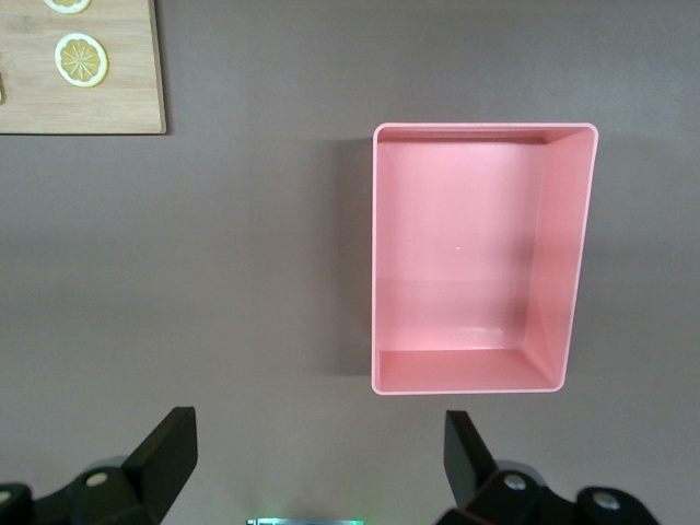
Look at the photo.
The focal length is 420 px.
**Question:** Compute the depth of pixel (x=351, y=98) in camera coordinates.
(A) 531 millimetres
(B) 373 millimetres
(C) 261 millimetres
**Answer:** A

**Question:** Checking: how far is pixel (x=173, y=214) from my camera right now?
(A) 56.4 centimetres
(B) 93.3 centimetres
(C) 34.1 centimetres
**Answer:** A

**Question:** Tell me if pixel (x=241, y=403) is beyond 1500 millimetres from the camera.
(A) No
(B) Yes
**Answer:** A

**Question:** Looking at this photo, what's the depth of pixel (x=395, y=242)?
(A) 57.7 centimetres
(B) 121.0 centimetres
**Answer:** A

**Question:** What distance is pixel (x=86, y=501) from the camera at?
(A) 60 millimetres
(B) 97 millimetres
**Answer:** B

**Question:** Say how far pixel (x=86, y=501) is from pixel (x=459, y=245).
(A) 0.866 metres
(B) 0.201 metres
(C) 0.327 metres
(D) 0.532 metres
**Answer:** D

